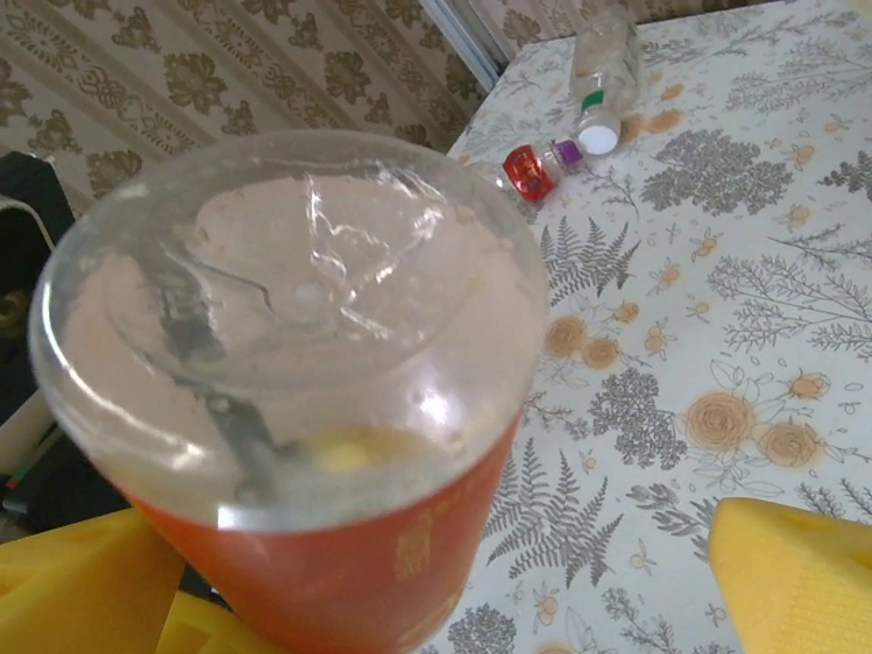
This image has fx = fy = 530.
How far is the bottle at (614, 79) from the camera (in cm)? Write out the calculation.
Actual size ≈ 6.8 cm
Opposite edges: (571, 78), (638, 81)
Size in the image = √((638 - 571)² + (81 - 78)²) = 67 px
Depth = focal length · actual size / size in the image = 530 · 6.8 / 67 = 53.8 cm
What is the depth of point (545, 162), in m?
0.540
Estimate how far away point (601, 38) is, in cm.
55.6
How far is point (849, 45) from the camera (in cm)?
42.0
